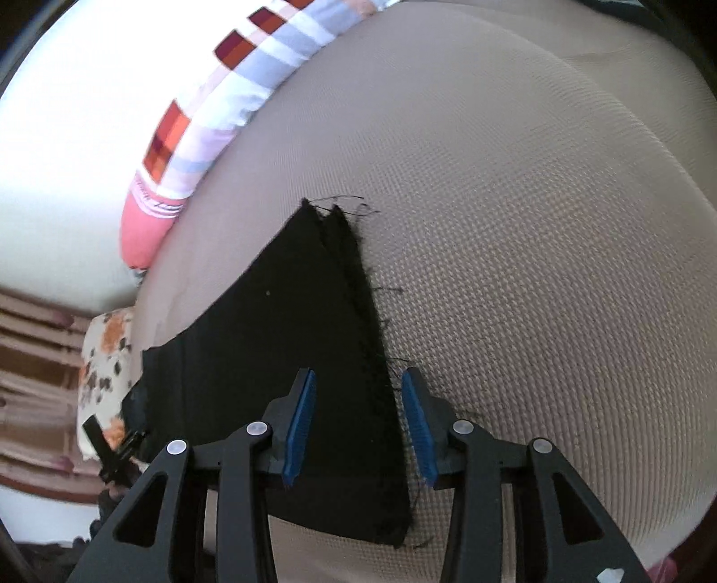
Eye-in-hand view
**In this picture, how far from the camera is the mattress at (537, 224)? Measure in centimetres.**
I'd estimate 9.8 cm.

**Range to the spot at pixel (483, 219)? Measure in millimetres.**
Somewhere near 114 mm.

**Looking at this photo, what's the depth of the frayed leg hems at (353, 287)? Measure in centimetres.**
Estimated at 14.9 cm.

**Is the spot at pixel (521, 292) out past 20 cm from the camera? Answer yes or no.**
no

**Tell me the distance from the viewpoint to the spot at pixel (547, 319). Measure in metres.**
Around 0.090 m.

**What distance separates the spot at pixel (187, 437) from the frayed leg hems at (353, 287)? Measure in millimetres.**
roughly 276 mm

